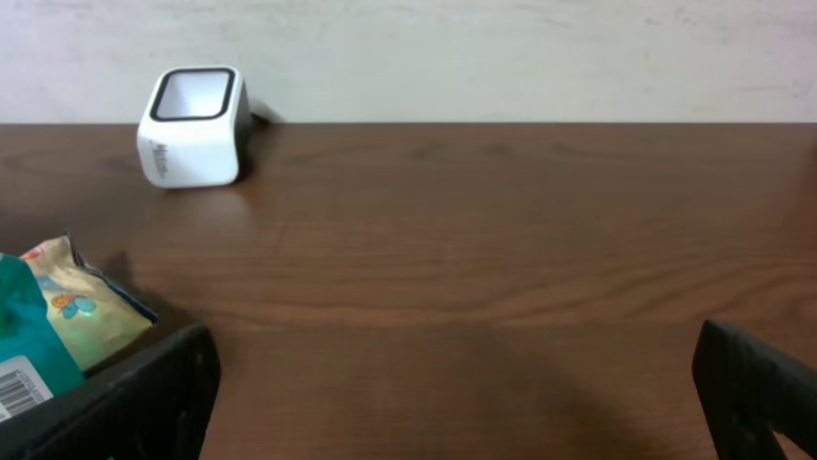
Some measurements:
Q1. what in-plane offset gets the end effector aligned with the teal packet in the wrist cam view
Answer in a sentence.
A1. To center the teal packet on the tool axis, the gripper moves 6 inches to the left and 3 inches down.

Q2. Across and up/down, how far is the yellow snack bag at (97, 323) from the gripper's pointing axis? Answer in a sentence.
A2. The gripper should go 7 inches to the left and 4 inches down.

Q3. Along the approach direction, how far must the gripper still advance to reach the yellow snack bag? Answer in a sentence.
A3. The along-axis distance from the fingertips to the yellow snack bag works out to 5 inches.

